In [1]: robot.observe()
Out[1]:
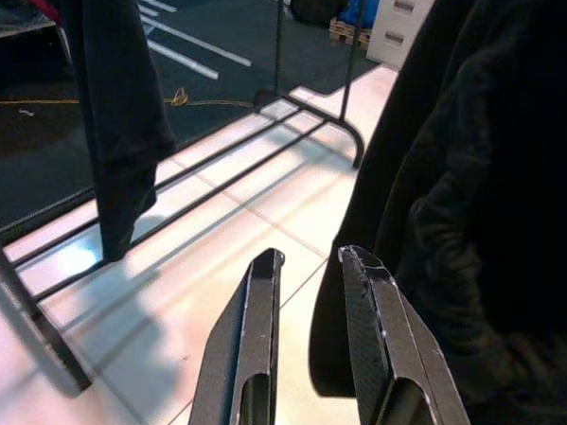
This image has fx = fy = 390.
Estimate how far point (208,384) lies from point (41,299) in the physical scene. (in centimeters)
Approx. 94.5 cm
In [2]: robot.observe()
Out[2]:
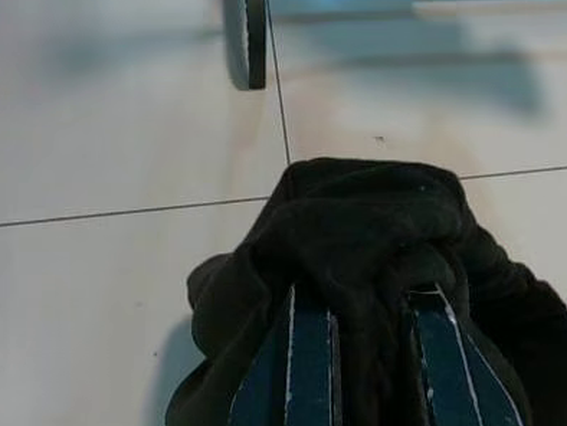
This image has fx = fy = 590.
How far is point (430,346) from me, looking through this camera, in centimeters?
Approx. 7.8 cm
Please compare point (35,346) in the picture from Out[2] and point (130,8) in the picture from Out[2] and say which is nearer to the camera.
Point (35,346) in the picture from Out[2]
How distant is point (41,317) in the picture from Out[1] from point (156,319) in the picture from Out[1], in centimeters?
Approx. 22.6 cm
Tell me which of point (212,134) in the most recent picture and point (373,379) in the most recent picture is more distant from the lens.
Point (212,134) in the most recent picture
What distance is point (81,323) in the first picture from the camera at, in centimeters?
Approx. 86.4 cm
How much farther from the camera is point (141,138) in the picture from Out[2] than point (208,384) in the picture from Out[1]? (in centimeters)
79.0 cm
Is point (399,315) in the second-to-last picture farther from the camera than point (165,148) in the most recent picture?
No
